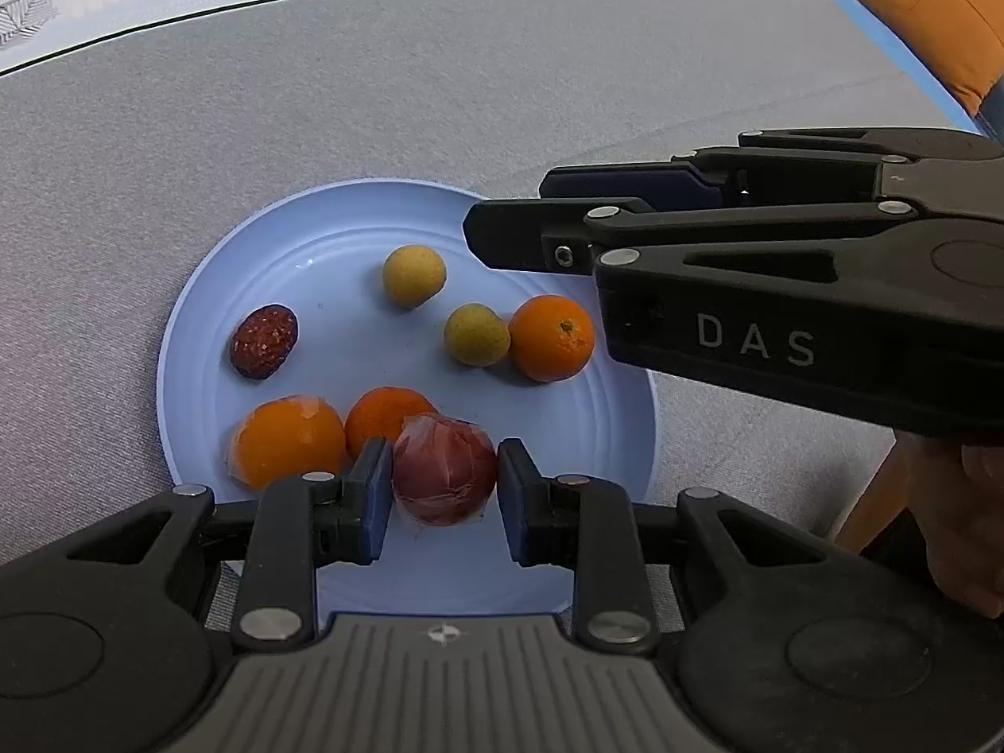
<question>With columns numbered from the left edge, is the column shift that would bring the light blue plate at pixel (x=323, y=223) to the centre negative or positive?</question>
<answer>positive</answer>
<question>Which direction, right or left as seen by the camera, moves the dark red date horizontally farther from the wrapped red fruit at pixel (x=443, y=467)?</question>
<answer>left</answer>
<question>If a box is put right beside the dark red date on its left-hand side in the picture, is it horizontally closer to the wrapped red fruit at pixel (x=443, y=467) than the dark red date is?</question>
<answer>no</answer>
